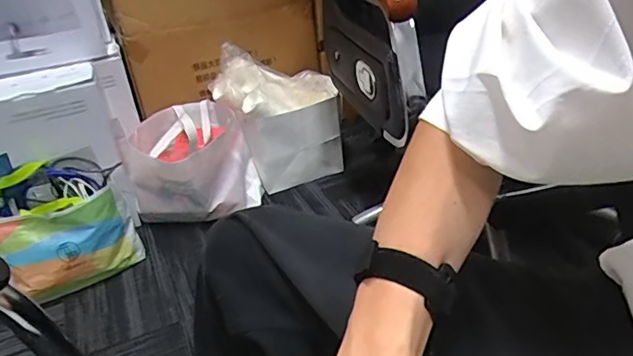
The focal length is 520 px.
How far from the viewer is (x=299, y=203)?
1556 millimetres

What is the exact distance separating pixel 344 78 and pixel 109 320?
2.507ft

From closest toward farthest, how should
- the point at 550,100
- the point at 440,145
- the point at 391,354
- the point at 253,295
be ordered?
the point at 550,100 → the point at 391,354 → the point at 440,145 → the point at 253,295

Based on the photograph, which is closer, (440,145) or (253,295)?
(440,145)

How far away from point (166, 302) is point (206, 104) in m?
0.548

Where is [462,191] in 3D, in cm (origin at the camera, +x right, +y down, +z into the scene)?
(9.9, 0.9, 35.2)

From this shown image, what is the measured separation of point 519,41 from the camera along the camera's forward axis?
31.1cm

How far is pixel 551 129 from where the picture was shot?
0.287 meters

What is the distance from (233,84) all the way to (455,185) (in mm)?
1196

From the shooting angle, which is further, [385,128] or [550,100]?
[385,128]

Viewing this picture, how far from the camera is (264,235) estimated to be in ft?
1.602

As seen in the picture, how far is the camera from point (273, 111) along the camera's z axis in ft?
4.748

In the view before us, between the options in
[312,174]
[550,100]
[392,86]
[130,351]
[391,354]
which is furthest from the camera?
[312,174]

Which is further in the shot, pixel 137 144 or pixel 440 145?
pixel 137 144

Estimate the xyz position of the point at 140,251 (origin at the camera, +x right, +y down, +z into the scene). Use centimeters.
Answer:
(-45.8, 19.2, 134.8)

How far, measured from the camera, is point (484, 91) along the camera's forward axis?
1.043 ft

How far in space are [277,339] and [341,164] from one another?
1.206m

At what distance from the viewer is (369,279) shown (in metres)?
0.345

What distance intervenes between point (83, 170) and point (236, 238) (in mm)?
971

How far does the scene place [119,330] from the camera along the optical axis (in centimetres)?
113.9

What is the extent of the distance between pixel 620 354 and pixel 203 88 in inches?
58.08

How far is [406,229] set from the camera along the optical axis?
346mm

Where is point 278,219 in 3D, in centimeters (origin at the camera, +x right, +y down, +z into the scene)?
(-3.8, 4.0, 51.0)
